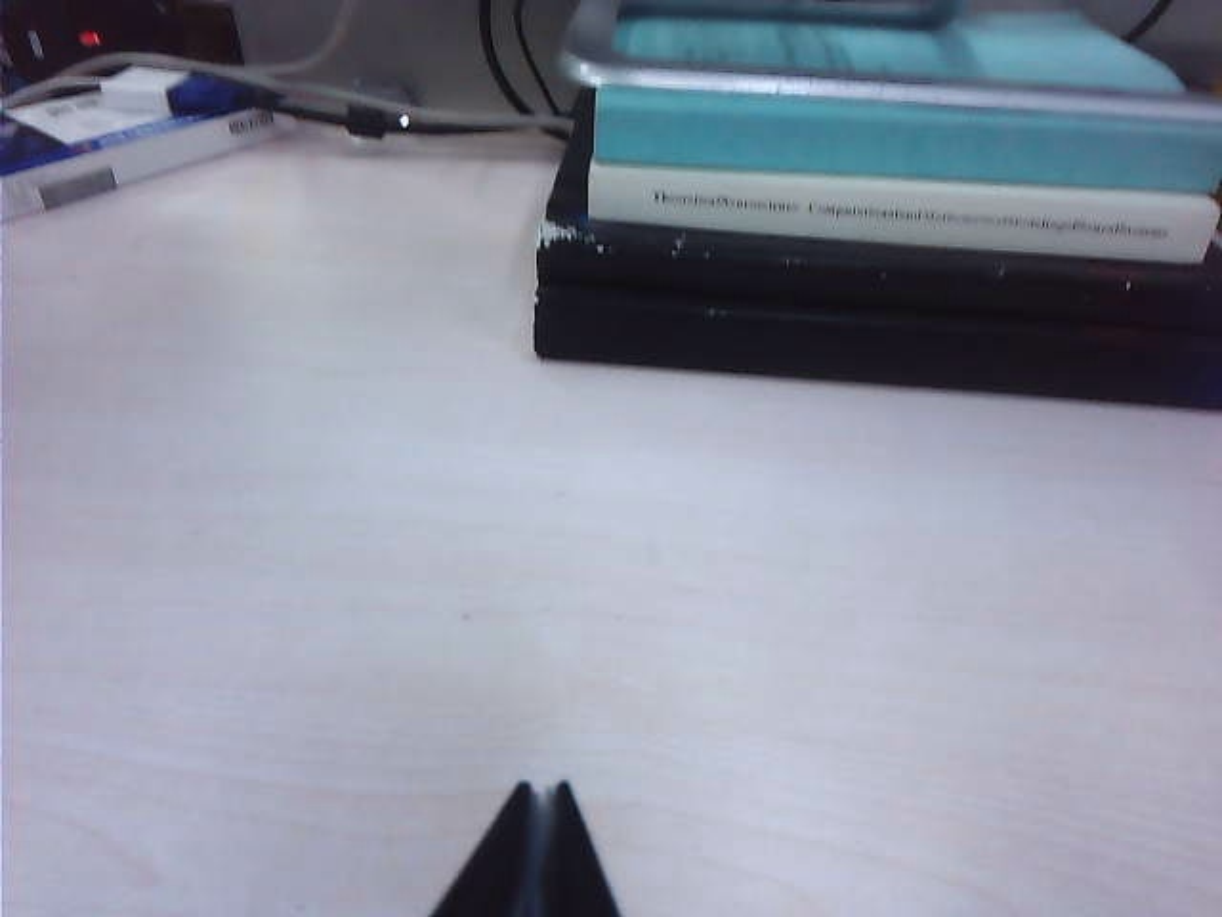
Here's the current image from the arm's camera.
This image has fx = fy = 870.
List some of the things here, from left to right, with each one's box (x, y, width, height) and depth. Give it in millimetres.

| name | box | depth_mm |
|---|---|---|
| white book | [0, 94, 284, 128] | 460 |
| white cable | [250, 0, 111, 76] | 547 |
| black cable | [260, 99, 267, 39] | 524 |
| silver metal tray | [561, 0, 661, 124] | 360 |
| white book | [588, 160, 632, 104] | 346 |
| teal book | [596, 13, 626, 180] | 343 |

